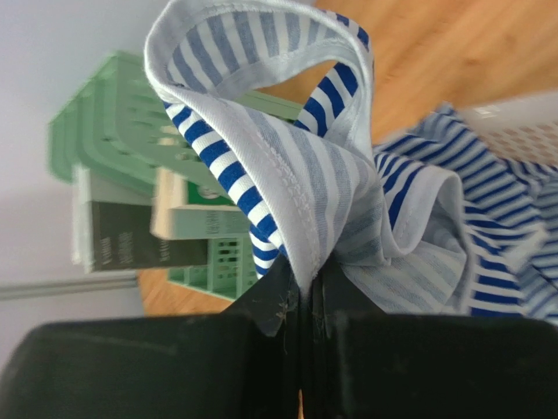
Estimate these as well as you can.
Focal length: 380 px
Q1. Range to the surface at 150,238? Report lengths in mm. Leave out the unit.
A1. 504

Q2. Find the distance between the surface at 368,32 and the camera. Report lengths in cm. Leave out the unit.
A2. 47

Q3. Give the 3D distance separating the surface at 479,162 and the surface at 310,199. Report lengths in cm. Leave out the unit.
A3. 23

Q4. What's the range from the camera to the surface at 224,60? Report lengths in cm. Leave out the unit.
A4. 14

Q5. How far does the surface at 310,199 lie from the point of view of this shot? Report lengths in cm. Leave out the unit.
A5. 10

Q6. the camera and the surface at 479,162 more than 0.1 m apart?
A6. Yep.

